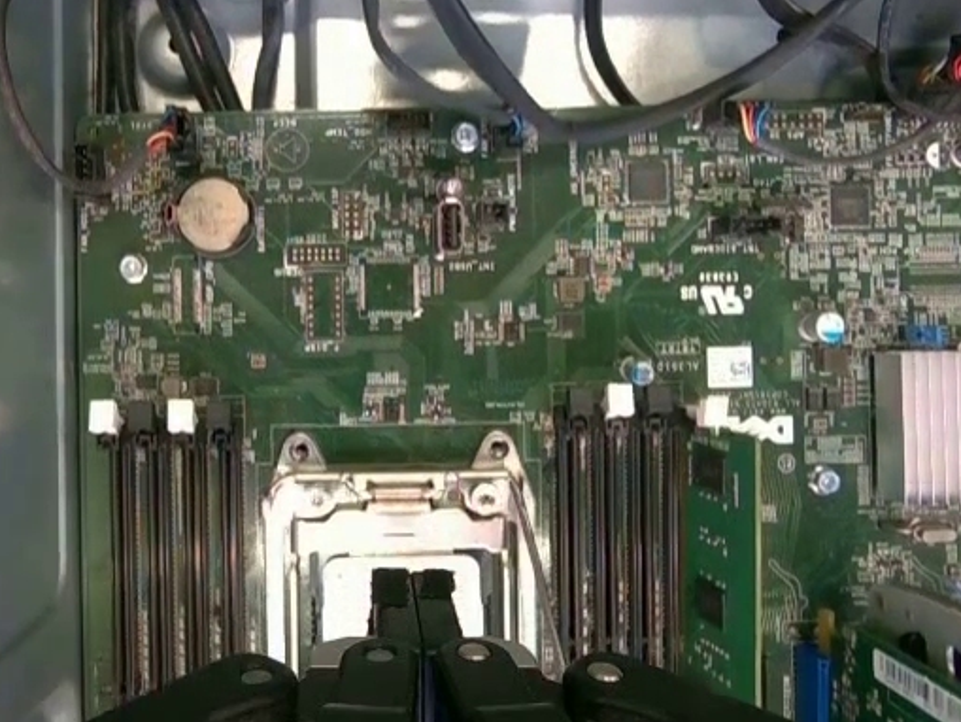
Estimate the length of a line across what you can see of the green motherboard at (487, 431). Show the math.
Real span ≈ 22.1 cm
Endpoints: (82, 431), (910, 431)
Span in pixels = 910 - 82 = 828 px
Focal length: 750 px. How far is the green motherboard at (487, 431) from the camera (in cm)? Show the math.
Distance = focal length × real span / span in pixels = 750 × 22.1 / 828 = 20.0 cm
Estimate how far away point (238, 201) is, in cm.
20.6
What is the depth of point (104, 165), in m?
0.21
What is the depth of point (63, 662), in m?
0.20
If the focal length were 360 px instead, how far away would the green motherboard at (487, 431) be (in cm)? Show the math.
Distance = focal length × real span / span in pixels = 360 × 22.1 / 828 = 9.6 cm
